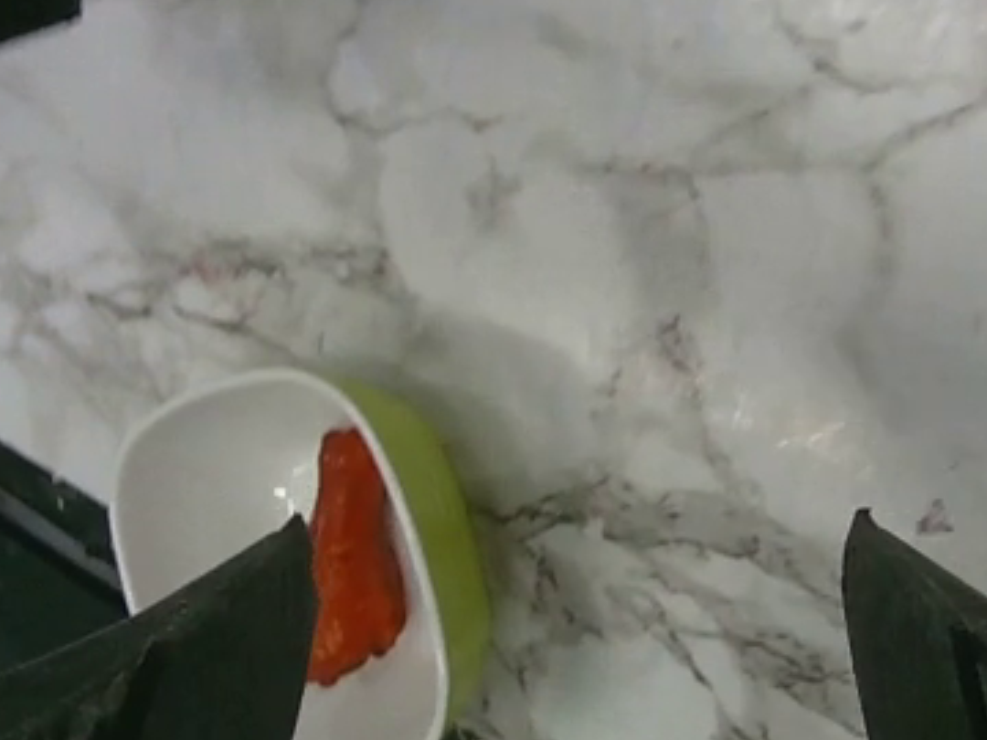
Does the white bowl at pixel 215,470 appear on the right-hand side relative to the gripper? nope
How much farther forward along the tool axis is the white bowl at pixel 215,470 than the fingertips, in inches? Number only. 3.7
